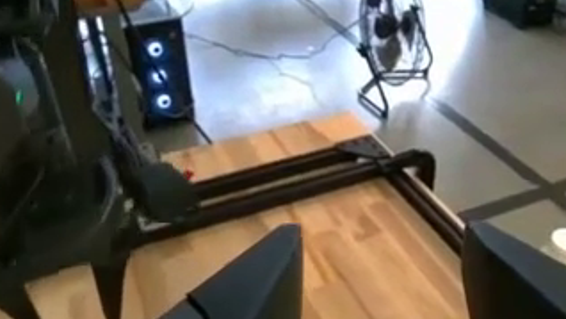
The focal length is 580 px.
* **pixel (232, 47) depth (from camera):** 3.32 m
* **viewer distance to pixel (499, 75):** 2.90 m
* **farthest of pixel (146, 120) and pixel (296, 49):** pixel (296, 49)
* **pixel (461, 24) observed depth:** 3.49 m
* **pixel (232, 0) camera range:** 3.98 m
